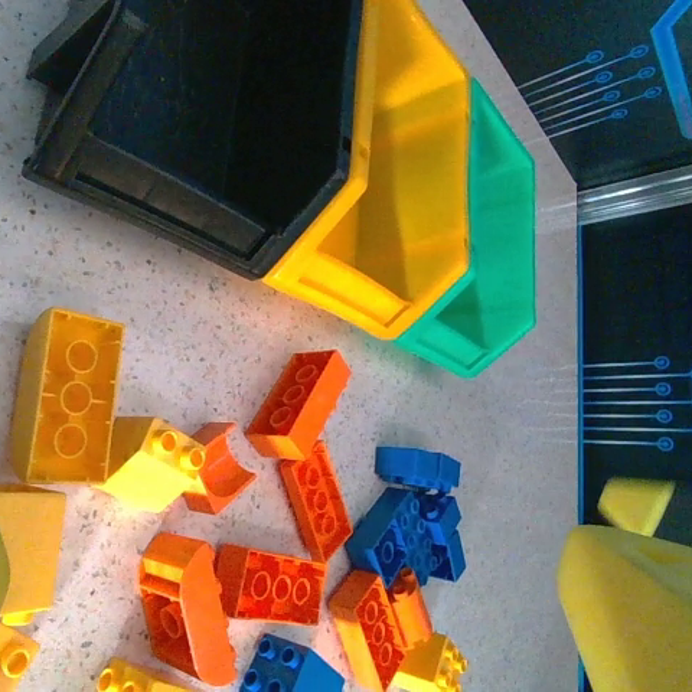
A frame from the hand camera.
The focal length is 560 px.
**Question:** If I add a logo on one half, which half makes it overlap the curved orange brick at pixel (x=180, y=590), right or left?
**Answer:** left

**Question:** If the wrist camera were aimed at the yellow plastic brick at pixel (x=68, y=374), which way should it pan to aim at the curved orange brick at pixel (x=180, y=590), right or left?
**Answer:** right

**Question:** In the camera image, if the gripper moves a little to the right, is it moving toward or away from the yellow plastic brick at pixel (x=68, y=374)?
**Answer:** away from

**Question:** With pixel x increasing to the right, is the black bin at pixel (x=196, y=116)'s x-coordinate minus the image centre's x positive or negative?
**Answer:** negative

